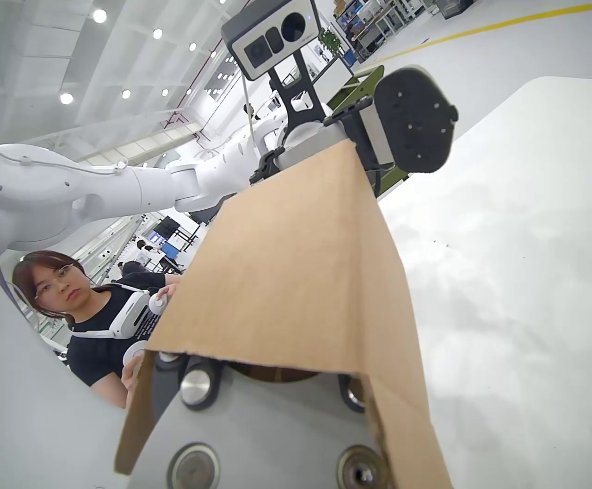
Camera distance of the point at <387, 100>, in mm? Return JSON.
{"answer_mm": 119}
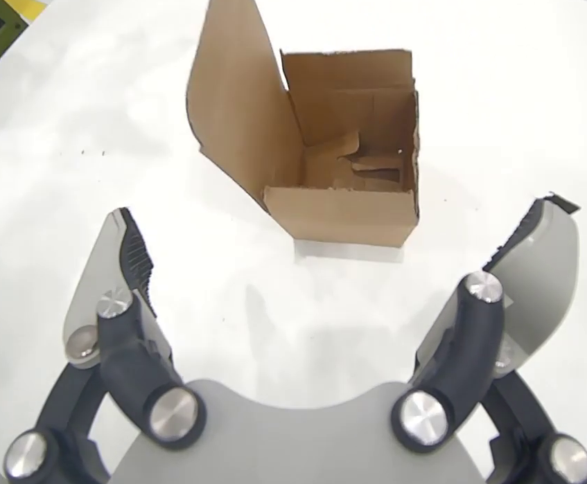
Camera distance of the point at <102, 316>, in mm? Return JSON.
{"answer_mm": 86}
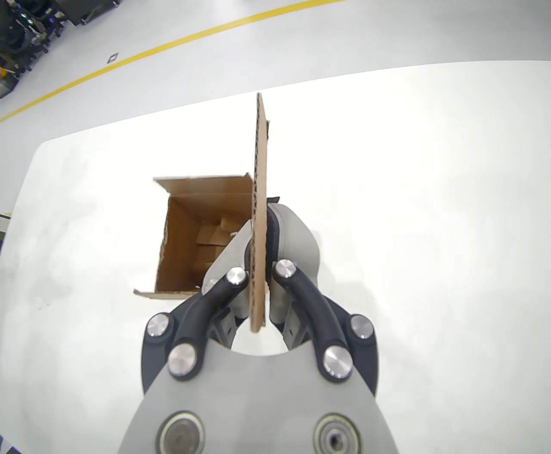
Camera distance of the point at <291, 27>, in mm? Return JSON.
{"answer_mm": 1254}
